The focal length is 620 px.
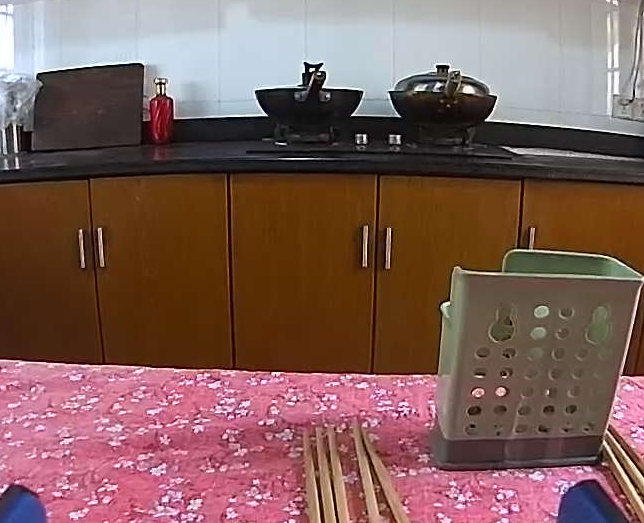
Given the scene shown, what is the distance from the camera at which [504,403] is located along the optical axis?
392 millimetres

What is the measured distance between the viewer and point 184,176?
1539 mm

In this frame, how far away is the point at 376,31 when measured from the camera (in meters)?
1.978

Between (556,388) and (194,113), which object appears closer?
(556,388)

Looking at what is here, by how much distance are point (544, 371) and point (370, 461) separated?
135 millimetres

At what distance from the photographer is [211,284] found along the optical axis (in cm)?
160.0

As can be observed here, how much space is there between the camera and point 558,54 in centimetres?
197.9

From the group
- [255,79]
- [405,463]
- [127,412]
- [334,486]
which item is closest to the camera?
[334,486]

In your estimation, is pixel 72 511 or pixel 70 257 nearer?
pixel 72 511

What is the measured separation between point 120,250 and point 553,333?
4.562 feet

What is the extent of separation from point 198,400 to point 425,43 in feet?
5.832

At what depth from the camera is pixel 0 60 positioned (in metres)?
2.032

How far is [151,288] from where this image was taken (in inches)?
63.23

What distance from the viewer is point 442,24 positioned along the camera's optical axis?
1969 mm

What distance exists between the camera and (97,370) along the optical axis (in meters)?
0.546

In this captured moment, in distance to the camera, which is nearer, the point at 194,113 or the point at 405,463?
the point at 405,463

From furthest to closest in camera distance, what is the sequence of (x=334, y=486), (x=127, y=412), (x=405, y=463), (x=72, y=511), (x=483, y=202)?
1. (x=483, y=202)
2. (x=127, y=412)
3. (x=405, y=463)
4. (x=334, y=486)
5. (x=72, y=511)

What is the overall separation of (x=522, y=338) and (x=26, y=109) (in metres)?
2.089

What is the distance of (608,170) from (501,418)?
4.489 ft

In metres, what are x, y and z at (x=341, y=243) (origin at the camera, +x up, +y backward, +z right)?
(0.046, -1.571, 0.050)

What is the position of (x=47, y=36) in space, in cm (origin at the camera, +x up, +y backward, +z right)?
(85.5, -201.4, -100.2)

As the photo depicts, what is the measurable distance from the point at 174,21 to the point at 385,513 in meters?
1.995

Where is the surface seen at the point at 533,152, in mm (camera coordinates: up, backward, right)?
(371, -1941, 699)
